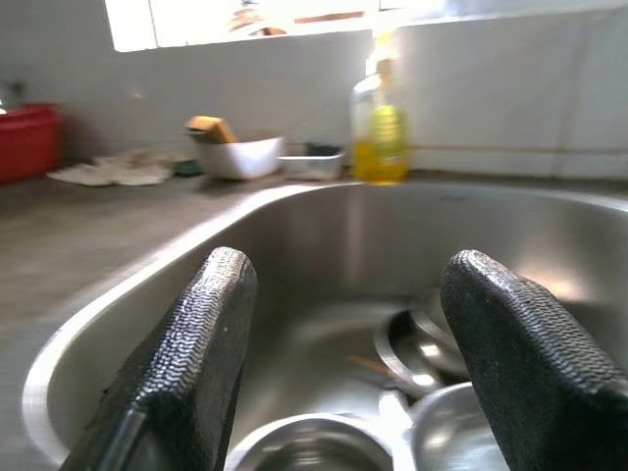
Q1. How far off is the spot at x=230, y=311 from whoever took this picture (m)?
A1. Estimated at 0.077 m.

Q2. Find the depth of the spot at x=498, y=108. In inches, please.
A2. That's 20.0 in.

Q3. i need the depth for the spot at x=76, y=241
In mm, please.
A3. I'd say 385 mm.

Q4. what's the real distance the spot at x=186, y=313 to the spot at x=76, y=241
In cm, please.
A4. The distance is about 38.0 cm.

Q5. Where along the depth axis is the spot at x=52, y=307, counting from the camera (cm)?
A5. Somewhere near 26.9 cm.

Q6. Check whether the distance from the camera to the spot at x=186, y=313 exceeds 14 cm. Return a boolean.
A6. False

